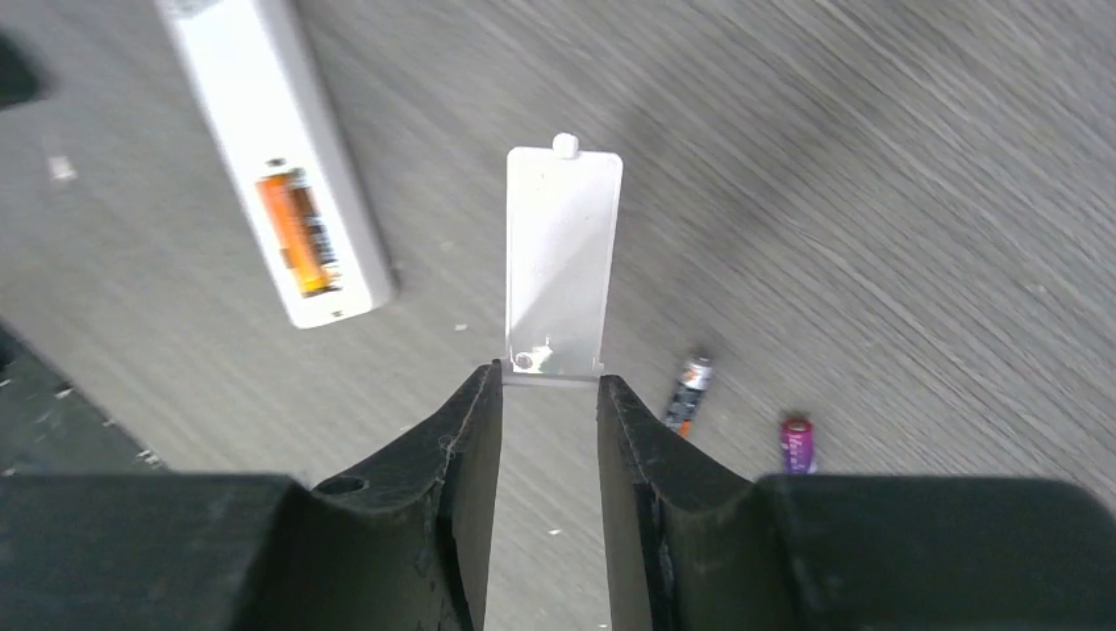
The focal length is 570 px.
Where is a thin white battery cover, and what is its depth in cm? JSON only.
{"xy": [563, 257], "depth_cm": 12.9}
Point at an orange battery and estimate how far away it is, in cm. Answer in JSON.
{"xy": [298, 234], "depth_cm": 20.6}
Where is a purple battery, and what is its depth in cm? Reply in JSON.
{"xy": [796, 442], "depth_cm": 19.5}
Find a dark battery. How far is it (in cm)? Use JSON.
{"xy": [690, 391], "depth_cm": 19.9}
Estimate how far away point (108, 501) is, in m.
0.03
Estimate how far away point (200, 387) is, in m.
0.27
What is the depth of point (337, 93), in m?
0.21
